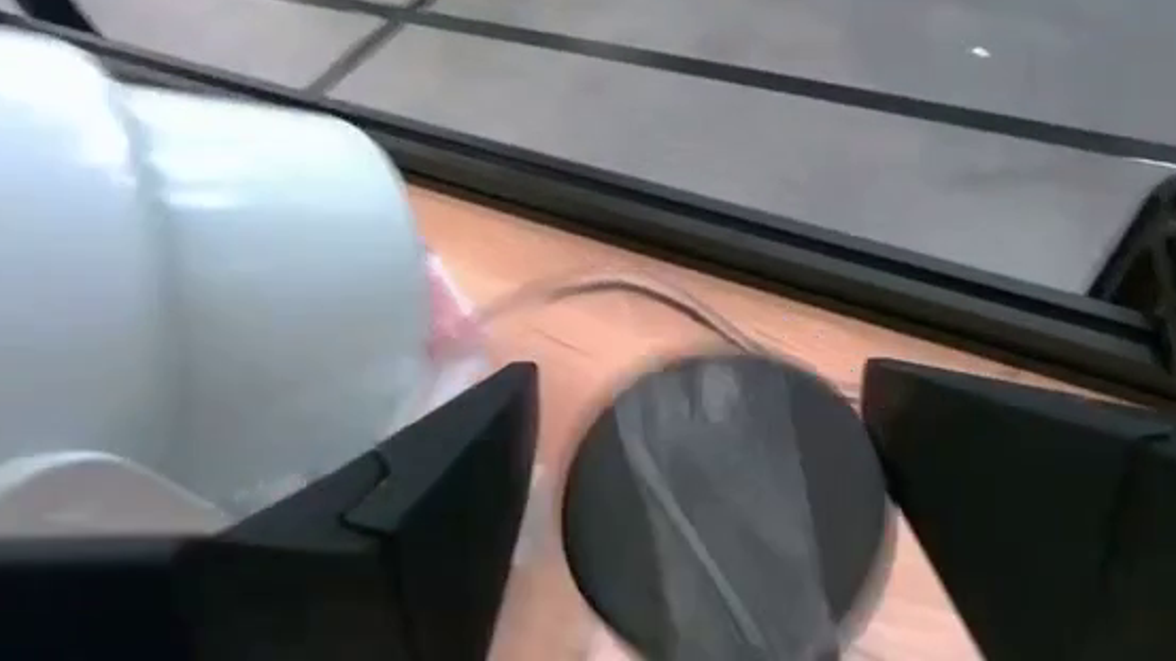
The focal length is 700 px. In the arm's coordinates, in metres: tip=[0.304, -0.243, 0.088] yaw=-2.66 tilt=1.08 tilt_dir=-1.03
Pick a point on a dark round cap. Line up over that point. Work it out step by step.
Dark round cap: pixel (726, 502)
Going straight down, the gripper lands at: (710, 394)
Error right in the picture ≈ 0.001 m
Error up in the picture ≈ -0.019 m
Picture right, in the arm's axes = (cos(yaw), sin(yaw)) = (cos(-2.66), sin(-2.66)) = (-0.886, -0.463)
Picture up, in the arm's axes = (-sin(yaw), cos(yaw)) = (0.463, -0.886)
Move = error right × picture right + error up × picture up = 0.001 × (-0.886, -0.463) + (-0.019) × (0.463, -0.886) = (-0.010, 0.016) m
Goal = tip + move = (0.304, -0.243) + (-0.010, 0.016) = (0.294, -0.227) m
Distance to move = √((-0.010)² + 0.016²) = 0.019 m
Lined up before the move (within 0.02 m)? 0.019 < 0.02, so yes
